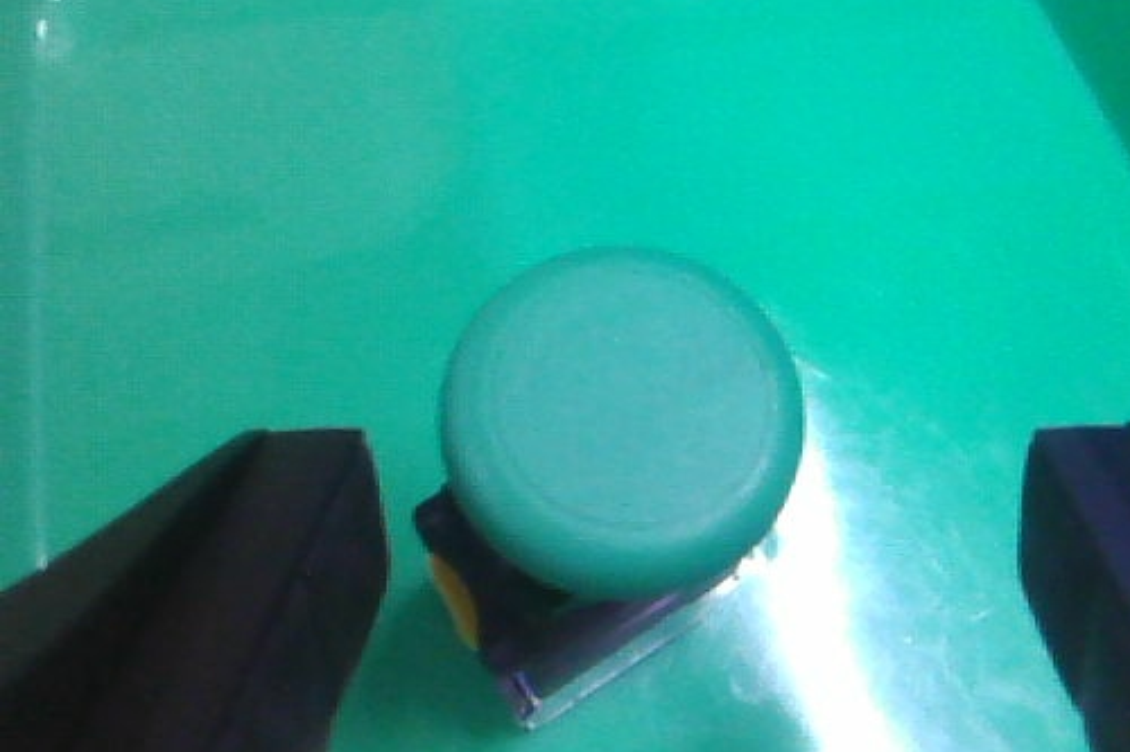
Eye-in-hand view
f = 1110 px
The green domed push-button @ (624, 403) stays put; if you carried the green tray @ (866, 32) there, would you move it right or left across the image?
Left

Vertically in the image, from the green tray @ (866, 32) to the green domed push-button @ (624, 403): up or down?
Down

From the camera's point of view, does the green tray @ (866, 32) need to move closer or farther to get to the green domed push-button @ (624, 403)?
Closer

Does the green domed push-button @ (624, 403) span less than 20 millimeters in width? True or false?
False

